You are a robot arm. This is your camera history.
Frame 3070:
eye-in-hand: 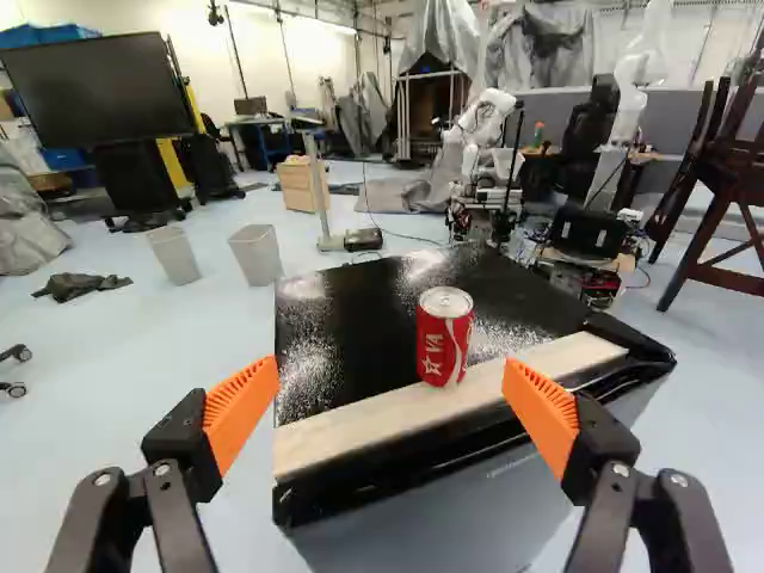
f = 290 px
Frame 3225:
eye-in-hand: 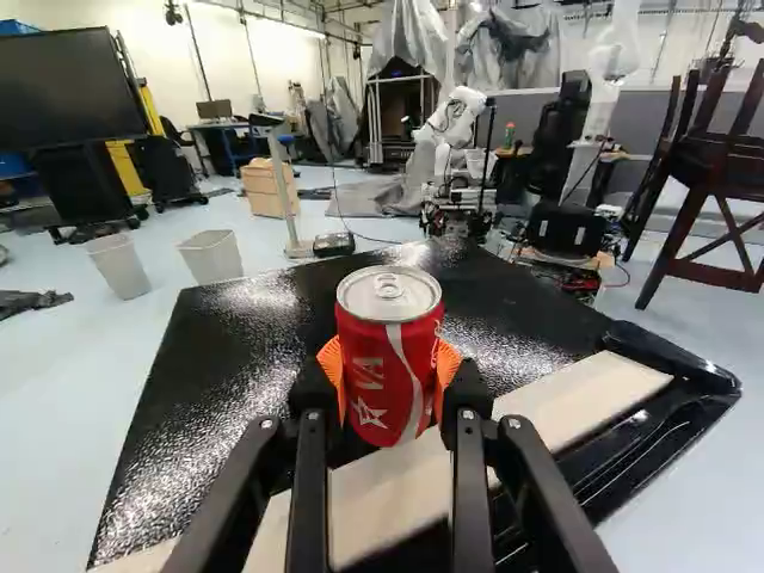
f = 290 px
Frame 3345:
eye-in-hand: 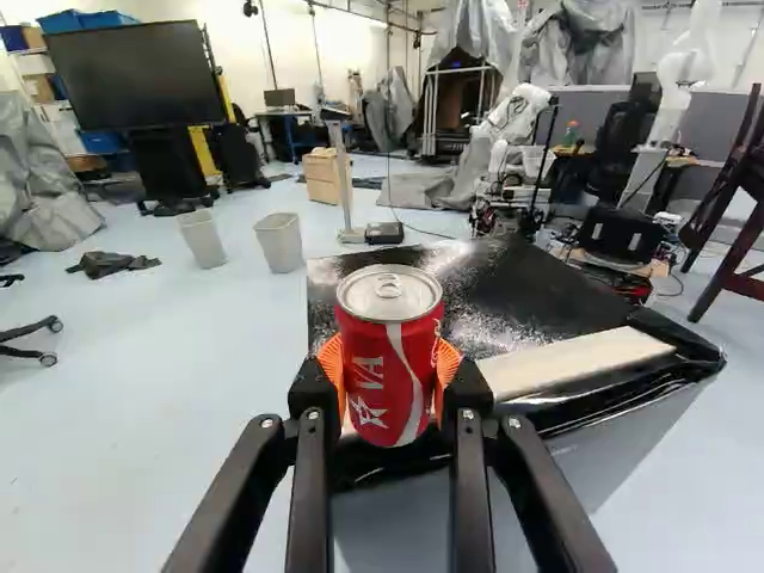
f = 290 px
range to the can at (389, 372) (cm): 14.4
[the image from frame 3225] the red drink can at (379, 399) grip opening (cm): 4.9
